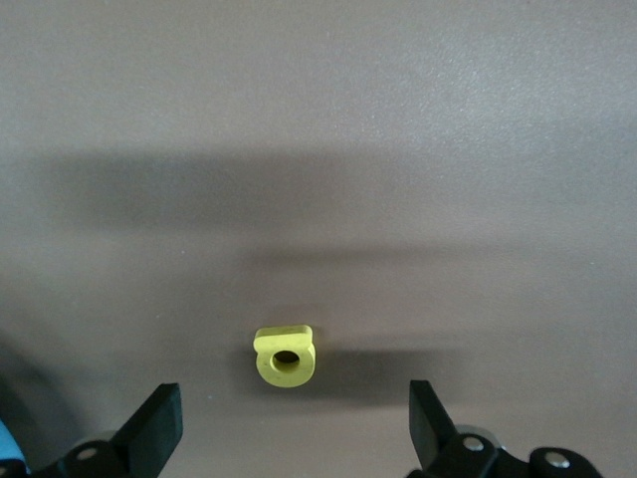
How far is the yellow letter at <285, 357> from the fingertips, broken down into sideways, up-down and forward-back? Left: 5 millimetres, up: 14 millimetres and forward: 2 millimetres.
